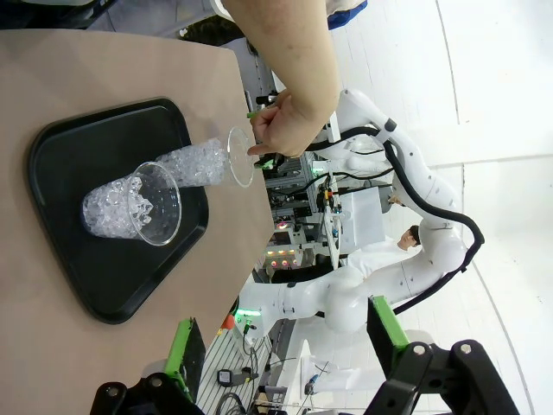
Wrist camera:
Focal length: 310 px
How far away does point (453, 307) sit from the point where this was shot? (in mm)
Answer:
About 3156 mm.
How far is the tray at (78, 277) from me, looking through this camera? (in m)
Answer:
About 0.319 m.
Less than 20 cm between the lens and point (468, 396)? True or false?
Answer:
True.
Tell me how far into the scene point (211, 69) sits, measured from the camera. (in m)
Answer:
About 0.680 m.
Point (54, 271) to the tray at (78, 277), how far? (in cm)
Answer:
About 3.7 cm.
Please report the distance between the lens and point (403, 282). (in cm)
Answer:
About 81.6 cm.
